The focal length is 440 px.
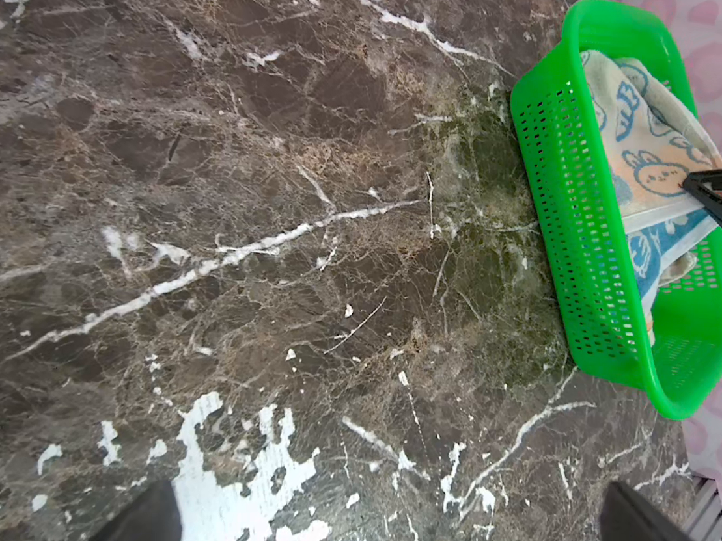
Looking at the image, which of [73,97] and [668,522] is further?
[73,97]

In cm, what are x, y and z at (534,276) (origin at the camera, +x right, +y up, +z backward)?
(18.2, -0.6, -44.8)

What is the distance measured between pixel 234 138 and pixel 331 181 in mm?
72

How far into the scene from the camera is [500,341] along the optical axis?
1.336 ft

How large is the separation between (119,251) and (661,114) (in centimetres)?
52.1

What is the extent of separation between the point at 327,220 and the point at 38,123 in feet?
0.552

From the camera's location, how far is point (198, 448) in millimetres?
256

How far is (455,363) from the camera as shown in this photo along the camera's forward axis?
37.2 cm

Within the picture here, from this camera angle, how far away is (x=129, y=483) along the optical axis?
9.32 inches

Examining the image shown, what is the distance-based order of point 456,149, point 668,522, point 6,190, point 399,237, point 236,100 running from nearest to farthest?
point 668,522 < point 6,190 < point 236,100 < point 399,237 < point 456,149

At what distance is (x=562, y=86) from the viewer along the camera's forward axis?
0.385 metres

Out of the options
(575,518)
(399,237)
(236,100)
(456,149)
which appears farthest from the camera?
(575,518)

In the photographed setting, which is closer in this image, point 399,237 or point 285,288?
point 285,288

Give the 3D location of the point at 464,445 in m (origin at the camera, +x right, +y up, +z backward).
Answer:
(0.087, -0.136, -0.366)

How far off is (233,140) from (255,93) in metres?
0.038

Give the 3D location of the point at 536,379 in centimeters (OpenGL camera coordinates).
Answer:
(17.5, -10.1, -43.0)

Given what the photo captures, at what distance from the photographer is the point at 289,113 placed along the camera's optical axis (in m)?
0.311

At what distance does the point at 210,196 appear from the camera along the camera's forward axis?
0.275 m

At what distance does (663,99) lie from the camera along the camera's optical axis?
446 millimetres

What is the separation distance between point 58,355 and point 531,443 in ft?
1.256

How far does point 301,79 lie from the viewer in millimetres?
319

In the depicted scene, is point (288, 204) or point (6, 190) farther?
point (288, 204)

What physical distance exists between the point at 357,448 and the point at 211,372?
0.376 feet
